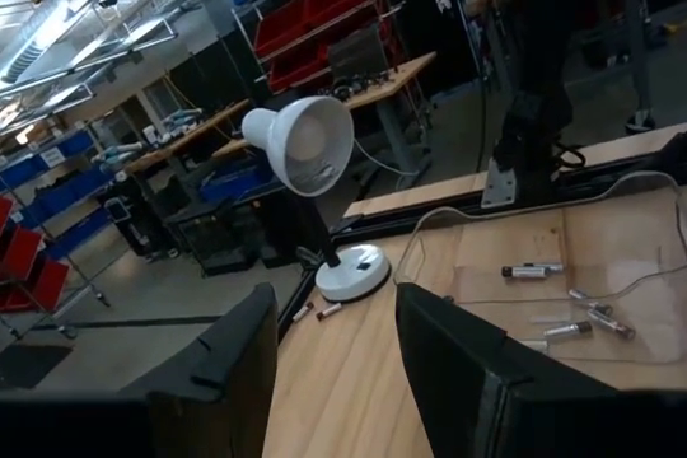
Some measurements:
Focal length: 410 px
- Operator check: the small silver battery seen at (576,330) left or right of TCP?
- Right.
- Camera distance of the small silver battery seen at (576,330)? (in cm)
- 42.0 centimeters.
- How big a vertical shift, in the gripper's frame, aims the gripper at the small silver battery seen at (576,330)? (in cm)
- 18.2 centimeters down.
